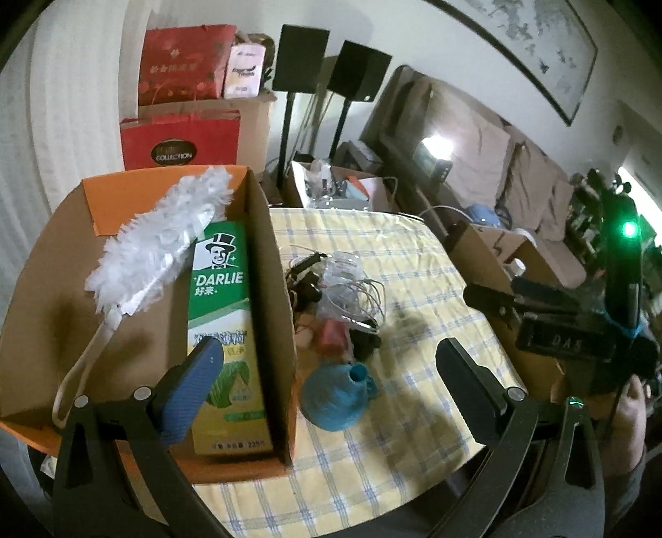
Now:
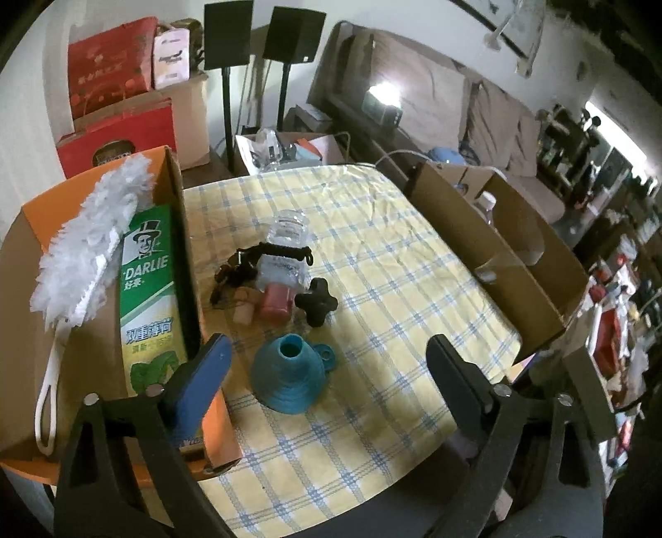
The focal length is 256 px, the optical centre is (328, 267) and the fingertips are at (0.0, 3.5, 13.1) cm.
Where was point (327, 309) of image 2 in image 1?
[372, 346]
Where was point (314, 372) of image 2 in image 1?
[356, 398]
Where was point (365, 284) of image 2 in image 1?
[406, 329]
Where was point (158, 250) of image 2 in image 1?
[232, 265]
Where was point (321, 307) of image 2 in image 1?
[368, 343]
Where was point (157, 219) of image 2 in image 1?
[231, 235]
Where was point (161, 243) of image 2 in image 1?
[236, 259]
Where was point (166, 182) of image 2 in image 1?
[240, 199]
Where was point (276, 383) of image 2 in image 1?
[323, 403]
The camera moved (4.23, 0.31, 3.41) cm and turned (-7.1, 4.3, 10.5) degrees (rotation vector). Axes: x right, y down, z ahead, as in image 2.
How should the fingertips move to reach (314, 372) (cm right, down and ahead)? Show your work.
In image 1: (356, 398)
Lens distortion: too large to triangulate
Depth ≈ 17.2 cm
Right of the camera ≈ -1.0 cm
Down from the camera ≈ 7.5 cm
From the fingertips = (right, down, depth) − fingertips = (-1.0, 7.5, 17.2) − (0.0, 3.5, 13.1) = (-1.0, 4.0, 4.1) cm
Would the fingertips close on that exact spot? no
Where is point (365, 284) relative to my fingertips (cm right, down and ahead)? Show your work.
In image 1: (406, 329)
Lens distortion: too large to triangulate
Depth ≈ 27.5 cm
Right of the camera = (x − centre x) × depth ÷ focal length = (365 − 328) × 27.5 ÷ 256 = 4.0 cm
Down from the camera = (y − centre y) × depth ÷ focal length = (284 − 267) × 27.5 ÷ 256 = 1.8 cm
From the fingertips = (right, down, depth) − fingertips = (4.0, 1.8, 27.5) − (0.0, 3.5, 13.1) = (4.0, -1.7, 14.4) cm
Would the fingertips close on that exact spot? no
